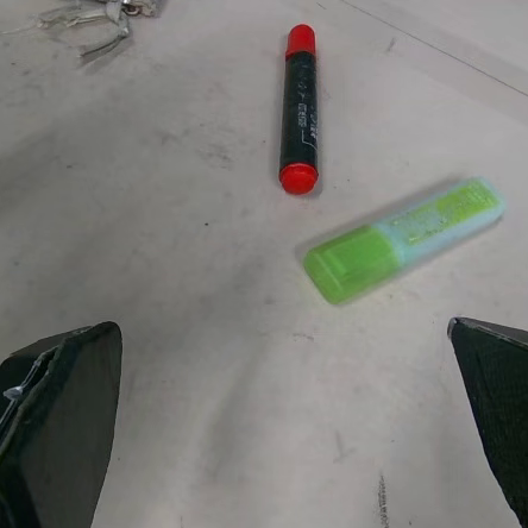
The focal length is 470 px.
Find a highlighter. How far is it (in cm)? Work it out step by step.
Pixel: (406, 238)
Endpoints: (391, 211), (417, 263)
Size in pixels = √((417 − 391)² + (263 − 211)²) = 58 px
Actual size ≈ 2.7 cm
Depth = focal length × actual size ÷ size in pixels = 470 × 2.7 ÷ 58 = 21.9 cm
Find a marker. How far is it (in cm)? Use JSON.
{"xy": [300, 106], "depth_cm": 23.5}
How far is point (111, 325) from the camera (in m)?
0.097
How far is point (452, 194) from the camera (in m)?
0.220
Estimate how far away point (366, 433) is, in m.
0.166
